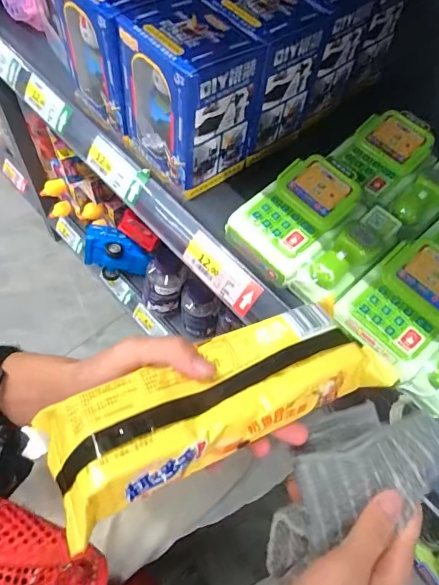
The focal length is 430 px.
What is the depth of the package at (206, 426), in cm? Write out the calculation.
Endpoints: (66, 537), (390, 364)
Real size ≈ 23.6 cm
Apparent size = √((390 - 66)² + (537 - 364)²) = 367 px
Depth = focal length × real size / apparent size = 430 × 23.6 / 367 = 27.7 cm
